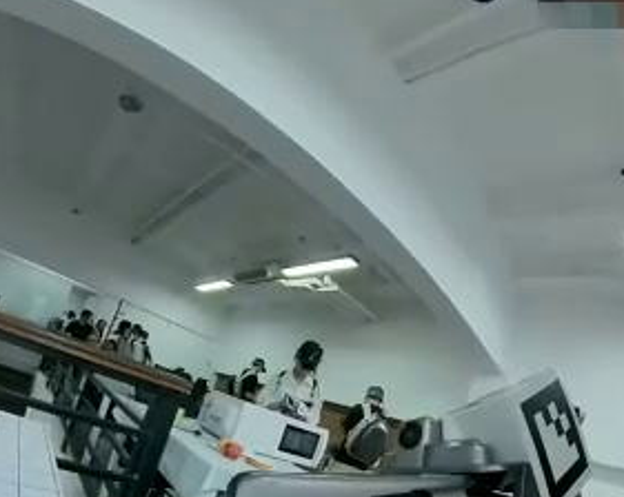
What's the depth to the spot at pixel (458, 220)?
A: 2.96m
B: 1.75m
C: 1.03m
A
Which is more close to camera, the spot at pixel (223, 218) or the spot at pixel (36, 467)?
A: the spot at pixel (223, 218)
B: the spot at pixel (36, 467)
B
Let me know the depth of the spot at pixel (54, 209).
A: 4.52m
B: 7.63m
A
